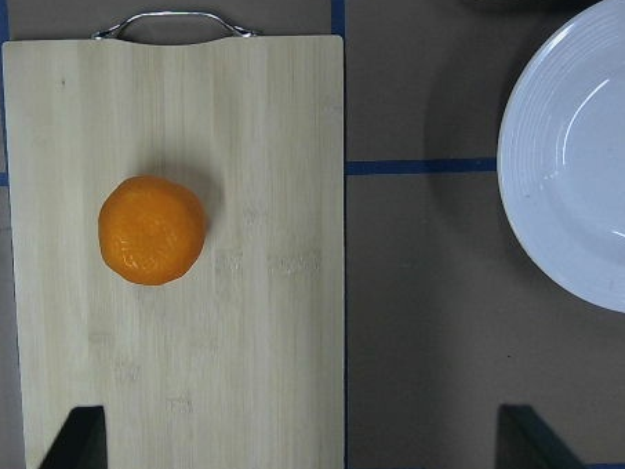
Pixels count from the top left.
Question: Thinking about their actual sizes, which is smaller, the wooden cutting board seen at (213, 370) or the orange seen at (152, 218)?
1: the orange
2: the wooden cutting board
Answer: 1

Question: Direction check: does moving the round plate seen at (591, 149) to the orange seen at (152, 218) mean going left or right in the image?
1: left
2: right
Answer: 1

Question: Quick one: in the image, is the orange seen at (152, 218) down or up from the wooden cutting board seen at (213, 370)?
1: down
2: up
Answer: 2

